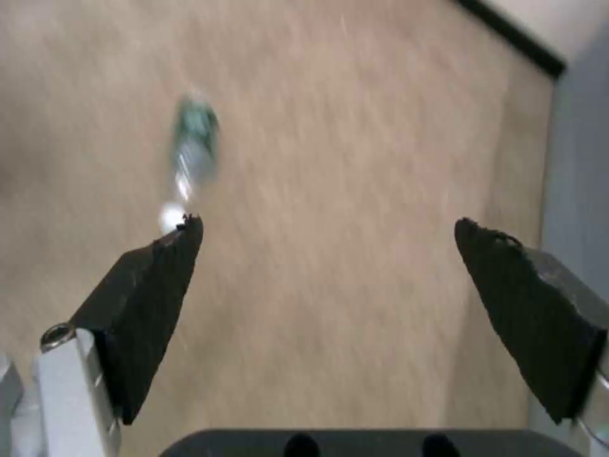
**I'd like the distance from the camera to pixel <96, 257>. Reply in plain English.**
From where the picture was taken, pixel <96, 257> is about 369mm away.

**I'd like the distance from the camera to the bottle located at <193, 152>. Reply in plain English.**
From where the picture was taken, the bottle located at <193, 152> is about 406mm away.

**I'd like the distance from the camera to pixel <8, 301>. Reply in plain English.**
From where the picture was taken, pixel <8, 301> is about 325mm away.

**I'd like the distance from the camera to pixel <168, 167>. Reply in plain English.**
From where the picture was taken, pixel <168, 167> is about 452mm away.

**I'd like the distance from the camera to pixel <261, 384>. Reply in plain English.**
From where the picture was taken, pixel <261, 384> is about 363mm away.

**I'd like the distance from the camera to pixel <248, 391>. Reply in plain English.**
From where the picture was taken, pixel <248, 391> is about 356mm away.

